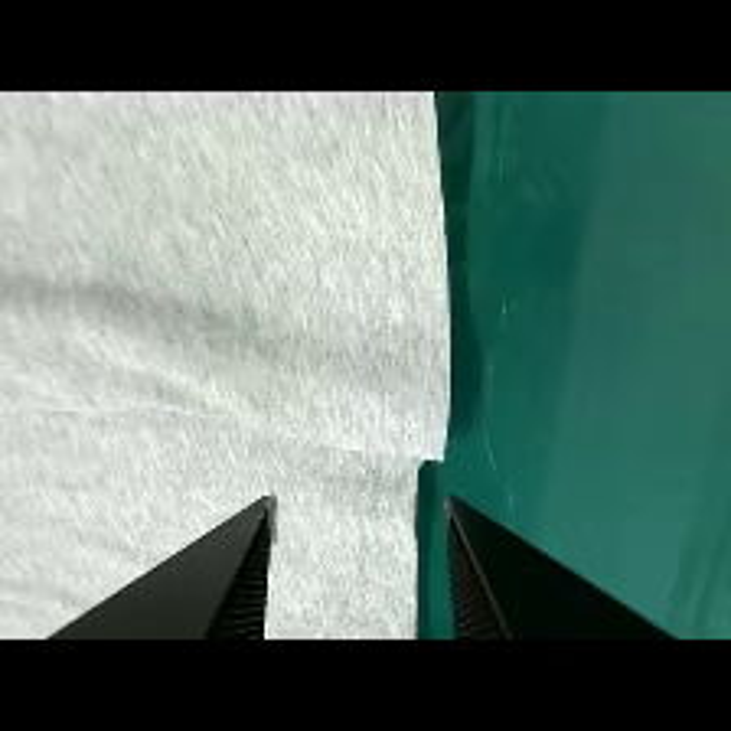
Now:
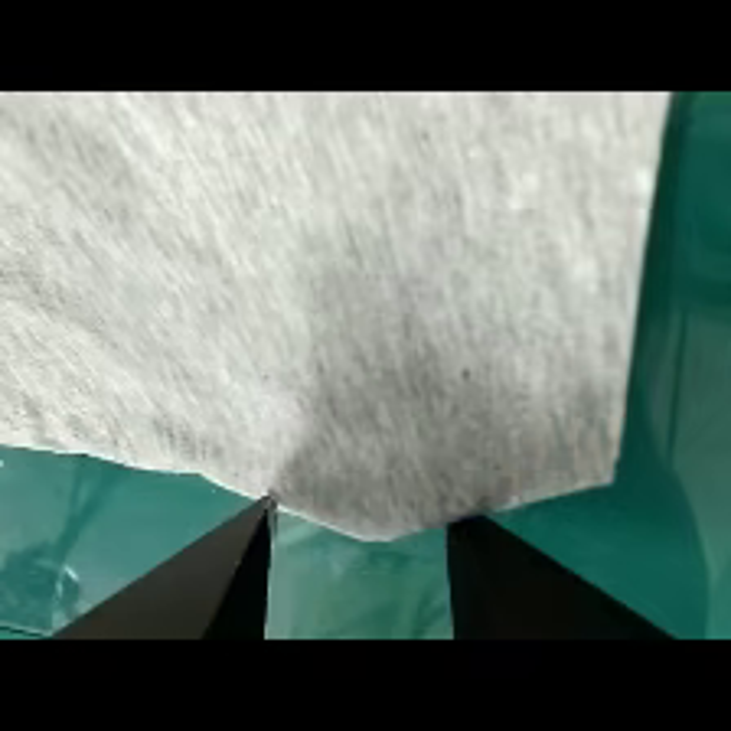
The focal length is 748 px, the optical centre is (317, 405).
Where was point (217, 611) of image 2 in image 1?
on the gripper
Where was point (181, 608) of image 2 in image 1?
on the gripper
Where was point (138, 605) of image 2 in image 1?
on the gripper
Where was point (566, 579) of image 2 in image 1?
on the gripper
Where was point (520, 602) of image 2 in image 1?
on the gripper
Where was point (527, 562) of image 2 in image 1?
on the gripper
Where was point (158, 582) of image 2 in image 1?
on the gripper
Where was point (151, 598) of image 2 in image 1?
on the gripper
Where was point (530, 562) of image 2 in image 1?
on the gripper
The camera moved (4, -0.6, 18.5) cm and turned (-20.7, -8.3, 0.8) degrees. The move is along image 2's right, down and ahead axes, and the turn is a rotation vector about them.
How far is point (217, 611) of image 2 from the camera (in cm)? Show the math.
Same point in image 1: it moves with the camera, so can't triangulate
Depth: about 11.7 cm
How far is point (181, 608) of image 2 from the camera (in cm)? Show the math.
Same point in image 1: it moves with the camera, so can't triangulate
Depth: about 11.2 cm
